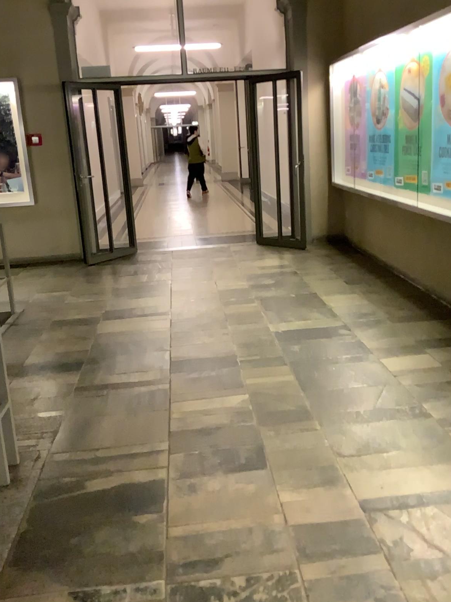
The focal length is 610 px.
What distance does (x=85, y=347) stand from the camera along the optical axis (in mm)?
4393

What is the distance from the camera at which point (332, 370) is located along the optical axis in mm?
3724

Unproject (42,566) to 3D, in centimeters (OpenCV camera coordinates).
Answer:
(-65, 94, 222)

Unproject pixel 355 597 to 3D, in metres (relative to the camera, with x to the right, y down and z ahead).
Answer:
(0.41, 0.93, 1.96)

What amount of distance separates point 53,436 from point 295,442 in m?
1.21

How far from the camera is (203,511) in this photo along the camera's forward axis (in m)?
2.46

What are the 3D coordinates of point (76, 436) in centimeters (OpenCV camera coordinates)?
(-75, 68, 312)

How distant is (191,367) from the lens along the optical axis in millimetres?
3918

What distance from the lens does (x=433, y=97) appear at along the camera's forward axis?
469 cm

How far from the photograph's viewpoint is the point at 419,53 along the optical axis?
15.6 ft

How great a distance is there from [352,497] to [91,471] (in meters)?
1.16

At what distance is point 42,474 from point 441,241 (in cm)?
333

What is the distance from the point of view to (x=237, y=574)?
210 centimetres

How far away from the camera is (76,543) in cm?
233

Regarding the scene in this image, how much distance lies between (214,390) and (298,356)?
0.71m

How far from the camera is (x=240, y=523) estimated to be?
237 centimetres
